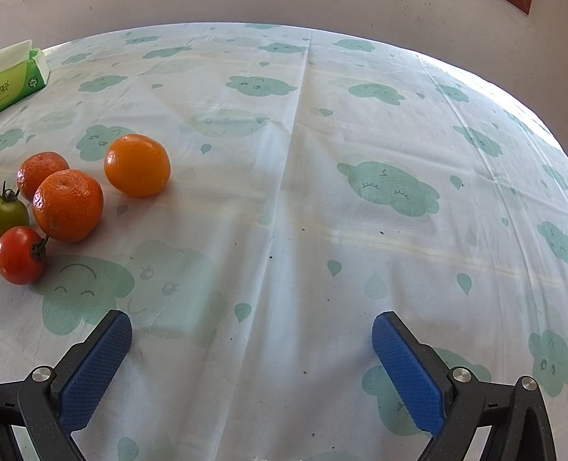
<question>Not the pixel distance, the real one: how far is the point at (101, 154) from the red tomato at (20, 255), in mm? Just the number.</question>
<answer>104</answer>
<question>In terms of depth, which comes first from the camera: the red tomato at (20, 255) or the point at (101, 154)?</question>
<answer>red tomato at (20, 255)</answer>
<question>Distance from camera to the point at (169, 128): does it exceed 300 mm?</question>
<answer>Nope.</answer>
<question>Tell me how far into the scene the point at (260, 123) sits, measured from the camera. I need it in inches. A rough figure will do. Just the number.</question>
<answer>8</answer>
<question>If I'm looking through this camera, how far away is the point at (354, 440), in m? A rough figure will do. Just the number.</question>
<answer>0.09</answer>
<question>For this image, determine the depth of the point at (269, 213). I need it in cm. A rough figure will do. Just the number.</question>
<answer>15</answer>
